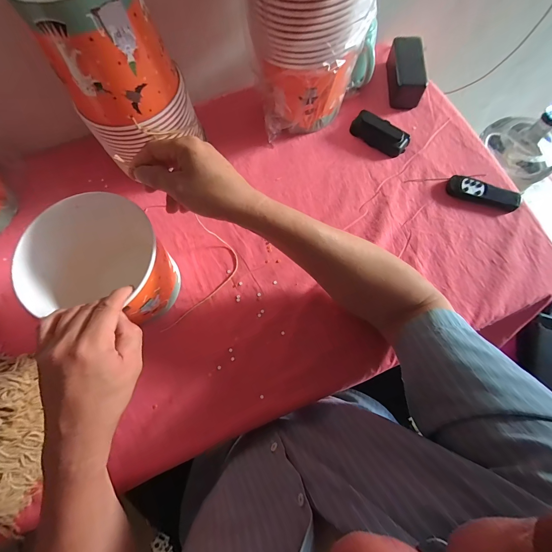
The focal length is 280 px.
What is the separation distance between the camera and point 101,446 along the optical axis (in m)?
0.26

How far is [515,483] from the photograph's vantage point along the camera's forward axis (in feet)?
0.63

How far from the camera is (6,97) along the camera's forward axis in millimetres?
464

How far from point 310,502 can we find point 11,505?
15.25 inches

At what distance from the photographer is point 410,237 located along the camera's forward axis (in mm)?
462

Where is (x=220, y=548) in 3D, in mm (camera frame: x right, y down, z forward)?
(-54, 265, 269)

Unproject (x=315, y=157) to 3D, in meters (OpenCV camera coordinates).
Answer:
(0.074, -0.221, 0.517)

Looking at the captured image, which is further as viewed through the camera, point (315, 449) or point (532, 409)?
point (315, 449)

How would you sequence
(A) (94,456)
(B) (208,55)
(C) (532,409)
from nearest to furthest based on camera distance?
(C) (532,409), (A) (94,456), (B) (208,55)

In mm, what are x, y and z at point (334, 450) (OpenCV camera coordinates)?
(66, 197, 312)

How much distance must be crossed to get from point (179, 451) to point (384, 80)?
76.1 cm

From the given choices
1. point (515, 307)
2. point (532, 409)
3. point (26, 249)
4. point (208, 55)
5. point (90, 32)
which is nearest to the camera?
point (532, 409)

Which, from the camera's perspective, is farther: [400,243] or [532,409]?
[400,243]

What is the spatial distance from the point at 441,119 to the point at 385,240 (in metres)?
0.28

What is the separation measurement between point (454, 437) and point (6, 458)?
0.53 metres

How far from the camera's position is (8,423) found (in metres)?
0.36

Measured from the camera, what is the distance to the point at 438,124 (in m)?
0.53

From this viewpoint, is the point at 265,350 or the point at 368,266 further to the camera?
the point at 265,350

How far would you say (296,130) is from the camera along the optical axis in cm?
52.5

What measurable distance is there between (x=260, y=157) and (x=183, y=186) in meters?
0.28

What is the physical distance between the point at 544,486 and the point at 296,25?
51.3 centimetres

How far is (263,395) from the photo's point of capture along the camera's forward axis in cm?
39.7

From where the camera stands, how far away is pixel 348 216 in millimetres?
475
